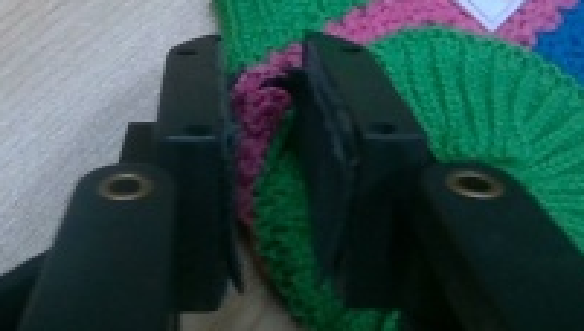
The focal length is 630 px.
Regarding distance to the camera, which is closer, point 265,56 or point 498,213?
point 498,213

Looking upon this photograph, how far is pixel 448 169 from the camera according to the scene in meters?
0.08

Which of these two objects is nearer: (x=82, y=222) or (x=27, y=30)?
(x=82, y=222)

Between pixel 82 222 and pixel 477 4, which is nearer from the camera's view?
pixel 82 222

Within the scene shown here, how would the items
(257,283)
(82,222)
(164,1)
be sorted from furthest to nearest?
(164,1) → (257,283) → (82,222)

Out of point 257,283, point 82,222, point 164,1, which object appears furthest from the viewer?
point 164,1

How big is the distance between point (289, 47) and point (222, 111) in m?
0.03

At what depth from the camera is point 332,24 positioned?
0.344ft

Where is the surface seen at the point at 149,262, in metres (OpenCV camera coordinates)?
(-0.014, 0.009, 0.061)

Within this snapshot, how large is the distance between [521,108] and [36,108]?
0.269 ft

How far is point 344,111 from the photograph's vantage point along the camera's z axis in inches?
3.22

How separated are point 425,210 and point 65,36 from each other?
0.08 meters

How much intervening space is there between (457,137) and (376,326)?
32mm

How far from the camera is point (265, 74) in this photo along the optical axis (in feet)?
0.33

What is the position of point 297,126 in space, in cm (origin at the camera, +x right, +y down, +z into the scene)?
(0.1, -0.6, 9.8)

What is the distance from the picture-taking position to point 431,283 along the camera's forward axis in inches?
2.85

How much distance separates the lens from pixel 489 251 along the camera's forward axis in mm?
64

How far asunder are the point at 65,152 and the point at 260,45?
39mm

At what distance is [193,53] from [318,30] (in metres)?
0.02

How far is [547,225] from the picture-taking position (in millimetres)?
68

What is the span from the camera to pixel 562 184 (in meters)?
0.10

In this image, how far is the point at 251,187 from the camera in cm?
9.6

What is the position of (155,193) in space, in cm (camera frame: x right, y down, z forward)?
(-1.5, 0.3, 7.0)
